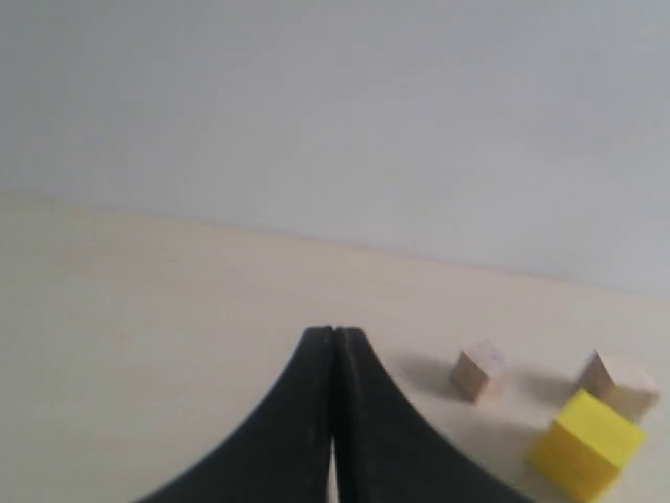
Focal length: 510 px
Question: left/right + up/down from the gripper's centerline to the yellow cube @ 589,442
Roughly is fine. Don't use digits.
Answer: right eight inches / down nine inches

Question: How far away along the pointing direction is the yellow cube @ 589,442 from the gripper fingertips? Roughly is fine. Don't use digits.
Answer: nine inches

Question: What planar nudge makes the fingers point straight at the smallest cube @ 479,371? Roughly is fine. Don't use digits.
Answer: right five inches / down nine inches

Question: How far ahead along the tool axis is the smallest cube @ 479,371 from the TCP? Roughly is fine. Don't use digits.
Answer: twelve inches

